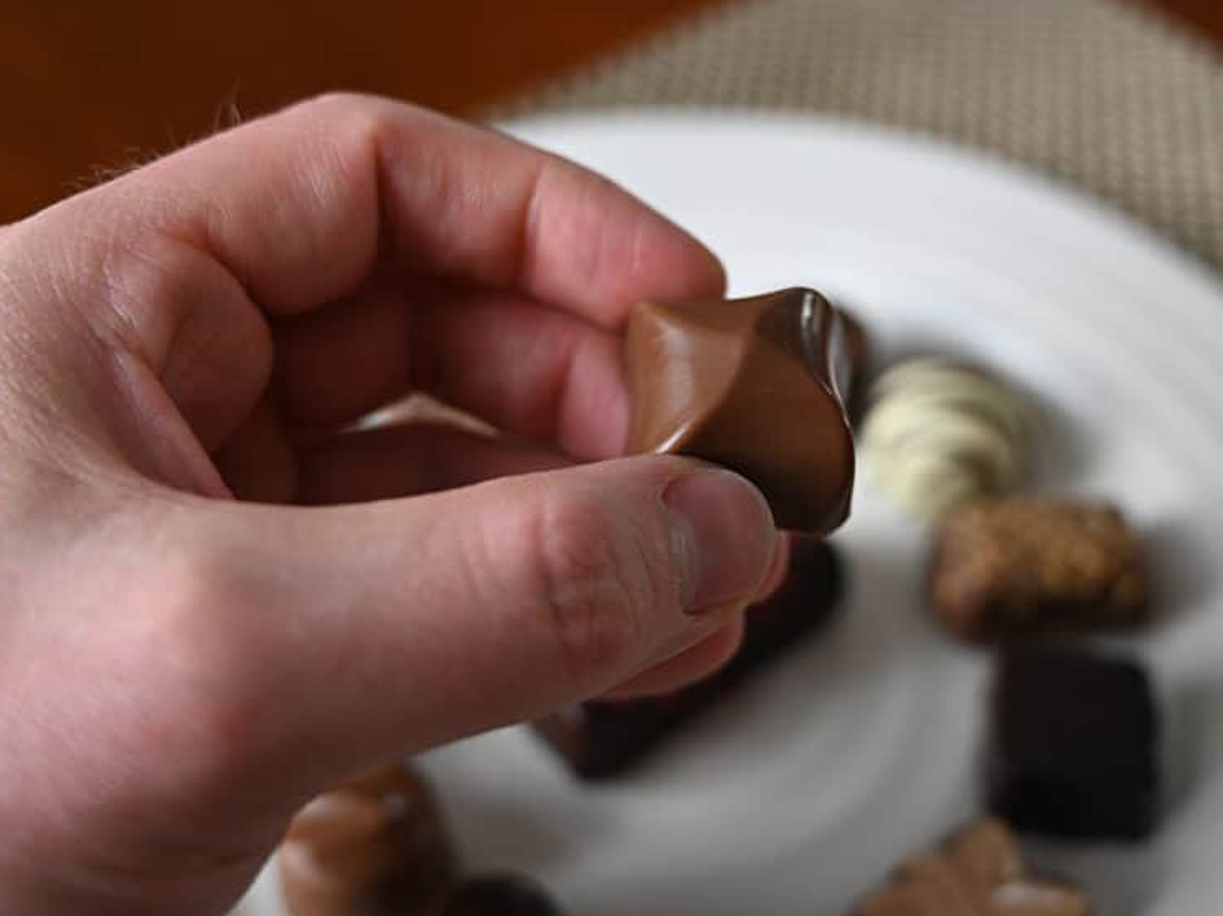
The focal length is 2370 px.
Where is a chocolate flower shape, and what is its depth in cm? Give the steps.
Location: (750, 396)
Edges: (636, 306), (850, 477)
Apparent size = √((850 - 636)² + (477 - 306)²) = 274 px
Physical size ≈ 2.8 cm
Depth = focal length · physical size / apparent size = 2370 · 2.8 / 274 = 24.2 cm
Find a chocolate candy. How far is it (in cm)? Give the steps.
Location: (659, 718)
Edges: (566, 761), (840, 573)
Apparent size = √((840 - 566)² + (761 - 573)²) = 332 px
Physical size ≈ 4.2 cm
Depth = focal length · physical size / apparent size = 2370 · 4.2 / 332 = 30.0 cm
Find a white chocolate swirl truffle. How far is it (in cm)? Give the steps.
Location: (941, 436)
Edges: (862, 431), (1024, 441)
Apparent size = √((1024 - 862)² + (441 - 431)²) = 162 px
Physical size ≈ 2.2 cm
Depth = focal length · physical size / apparent size = 2370 · 2.2 / 162 = 32.2 cm
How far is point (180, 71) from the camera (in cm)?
39.2
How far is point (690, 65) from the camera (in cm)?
39.2
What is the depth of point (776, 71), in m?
0.39
